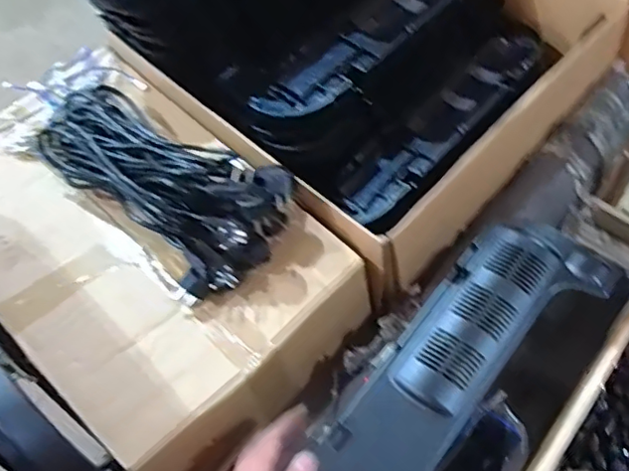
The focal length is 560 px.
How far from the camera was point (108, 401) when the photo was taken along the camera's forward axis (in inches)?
24.49

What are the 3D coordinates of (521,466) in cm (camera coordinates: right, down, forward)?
(25.9, 28.9, 63.5)

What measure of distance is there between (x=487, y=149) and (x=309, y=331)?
1.046 feet

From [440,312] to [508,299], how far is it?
0.267 feet

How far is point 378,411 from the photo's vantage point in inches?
22.77

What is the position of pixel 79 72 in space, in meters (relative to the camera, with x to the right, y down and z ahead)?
(-0.313, -0.217, 0.879)

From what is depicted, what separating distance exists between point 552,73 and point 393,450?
0.531 meters

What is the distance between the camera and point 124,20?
2.670 feet

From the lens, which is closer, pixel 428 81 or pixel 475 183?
pixel 475 183

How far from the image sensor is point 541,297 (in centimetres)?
60.1

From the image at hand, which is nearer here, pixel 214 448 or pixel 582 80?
pixel 214 448

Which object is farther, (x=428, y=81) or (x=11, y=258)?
(x=428, y=81)

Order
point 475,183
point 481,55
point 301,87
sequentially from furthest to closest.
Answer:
point 481,55
point 301,87
point 475,183

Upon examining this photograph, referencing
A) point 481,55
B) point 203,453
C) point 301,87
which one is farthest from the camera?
point 481,55

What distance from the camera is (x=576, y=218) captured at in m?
0.704

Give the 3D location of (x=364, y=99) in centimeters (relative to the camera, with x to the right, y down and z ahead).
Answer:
(7.5, -18.5, 81.2)

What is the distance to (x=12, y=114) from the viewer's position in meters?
0.853

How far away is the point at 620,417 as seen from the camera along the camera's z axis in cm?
69.6

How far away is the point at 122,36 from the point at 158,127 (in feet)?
0.455

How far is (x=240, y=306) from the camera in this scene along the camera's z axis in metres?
0.669

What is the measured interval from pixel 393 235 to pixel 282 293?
145mm

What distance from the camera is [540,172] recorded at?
0.768 metres

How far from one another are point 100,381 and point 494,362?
1.418 ft
